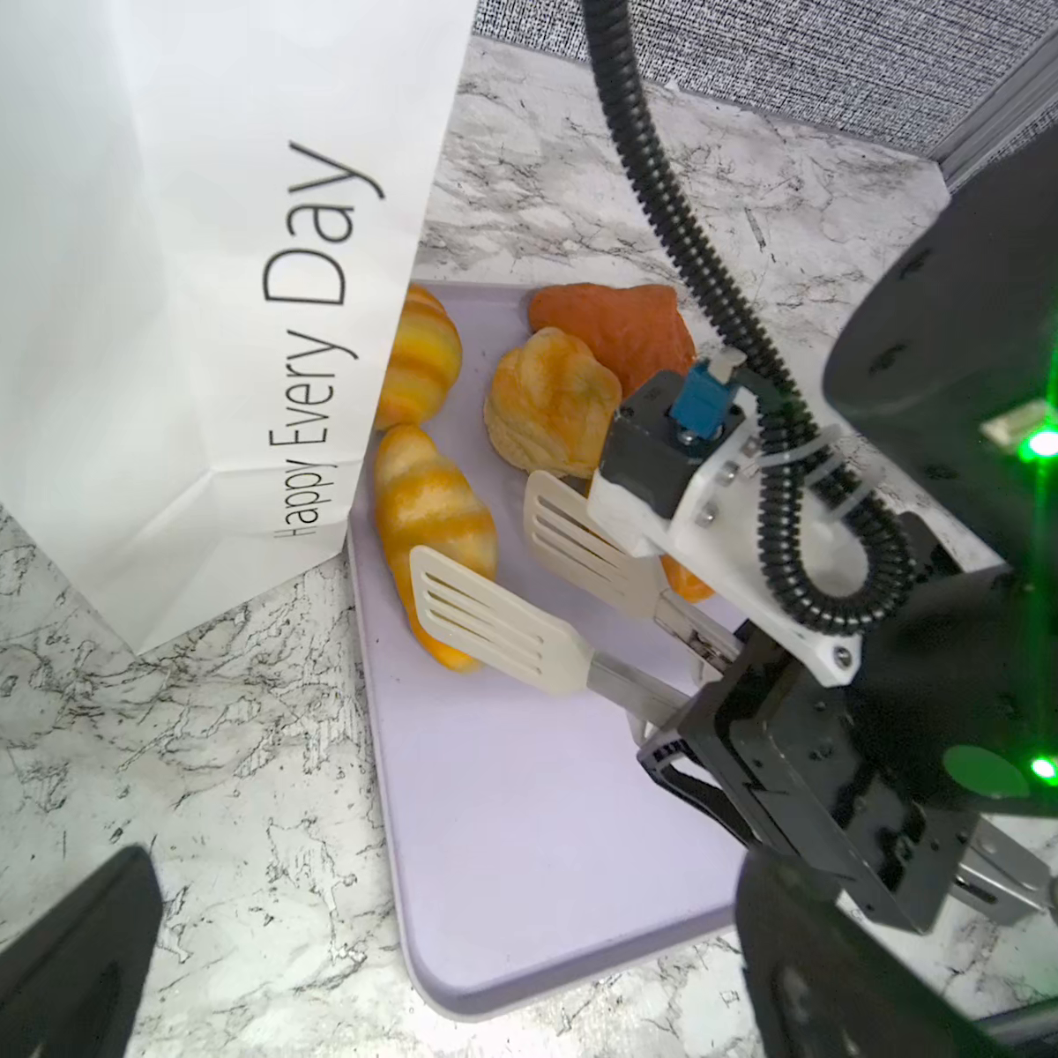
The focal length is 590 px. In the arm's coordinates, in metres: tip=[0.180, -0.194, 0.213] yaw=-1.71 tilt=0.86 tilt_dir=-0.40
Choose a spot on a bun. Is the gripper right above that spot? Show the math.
Bun: pixel (549, 404)
Where the gripper would land: (311, 812)
Gap right in the picture ≈ 0.118 m
Gap up in the picture ≈ 0.203 m
Picture right, in the arm's axes = (cos(yaw), sin(yaw)) = (cos(-1.71), sin(-1.71)) = (-0.139, -0.990)
Picture up, in the arm's axes = (-sin(yaw), cos(yaw)) = (0.990, -0.139)
Move = gap right * picture right + gap up * picture up = 0.118 * (-0.139, -0.990) + 0.203 * (0.990, -0.139) = (0.185, -0.145) m
Target = tip + move = (0.180, -0.194) + (0.185, -0.145) = (0.365, -0.339) m
Distance to move = sqrt(0.185^2 + (-0.145)^2) = 0.235 m
Lined up (within 0.02 m)? 0.235 >= 0.02, so no
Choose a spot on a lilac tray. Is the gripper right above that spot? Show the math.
Lilac tray: pixel (532, 825)
Where the gripper would land: (311, 812)
Gap right in the picture ≈ 0.111 m
Gap up in the picture ≈ -0.008 m
Picture right, in the arm's axes = (cos(yaw), sin(yaw)) = (cos(-1.71), sin(-1.71)) = (-0.139, -0.990)
Picture up, in the arm's axes = (-sin(yaw), cos(yaw)) = (0.990, -0.139)
Move = gap right * picture right + gap up * picture up = 0.111 * (-0.139, -0.990) + (-0.008) * (0.990, -0.139) = (-0.023, -0.109) m
Target = tip + move = (0.180, -0.194) + (-0.023, -0.109) = (0.157, -0.303) m
Distance to move = sqrt((-0.023)^2 + (-0.109)^2) = 0.111 m
Lined up (within 0.02 m)? 0.111 >= 0.02, so no
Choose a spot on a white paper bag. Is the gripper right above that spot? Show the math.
White paper bag: pixel (119, 274)
Where the gripper would land: (311, 812)
Gap right in the picture ≈ -0.062 m
Gap up in the picture ≈ 0.099 m
Picture right, in the arm's axes = (cos(yaw), sin(yaw)) = (cos(-1.71), sin(-1.71)) = (-0.139, -0.990)
Picture up, in the arm's axes = (-sin(yaw), cos(yaw)) = (0.990, -0.139)
Move = gap right * picture right + gap up * picture up = -0.062 * (-0.139, -0.990) + 0.099 * (0.990, -0.139) = (0.107, 0.048) m
Target = tip + move = (0.180, -0.194) + (0.107, 0.048) = (0.287, -0.146) m
Distance to move = sqrt(0.107^2 + 0.048^2) = 0.117 m
Lined up (within 0.02 m)? 0.117 >= 0.02, so no
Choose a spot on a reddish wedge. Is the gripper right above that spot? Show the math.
Reddish wedge: pixel (613, 320)
Where the gripper would land: (311, 812)
Gap right in the picture ≈ 0.168 m
Gap up in the picture ≈ 0.270 m
Picture right, in the arm's axes = (cos(yaw), sin(yaw)) = (cos(-1.71), sin(-1.71)) = (-0.139, -0.990)
Picture up, in the arm's axes = (-sin(yaw), cos(yaw)) = (0.990, -0.139)
Move = gap right * picture right + gap up * picture up = 0.168 * (-0.139, -0.990) + 0.270 * (0.990, -0.139) = (0.244, -0.204) m
Target = tip + move = (0.180, -0.194) + (0.244, -0.204) = (0.424, -0.398) m
Distance to move = sqrt(0.244^2 + (-0.204)^2) = 0.318 m
Lined up (within 0.02 m)? 0.318 >= 0.02, so no
